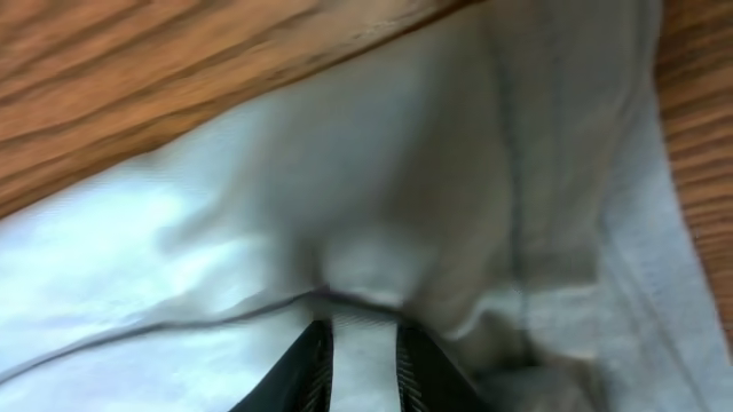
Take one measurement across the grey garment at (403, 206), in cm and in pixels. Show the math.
Actual span ≈ 17.3 cm
Edges: (32, 206), (677, 206)
Apparent span = 677 - 32 = 645 px
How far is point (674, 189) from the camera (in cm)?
7.5
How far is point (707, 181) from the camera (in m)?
0.073
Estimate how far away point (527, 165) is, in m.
0.078
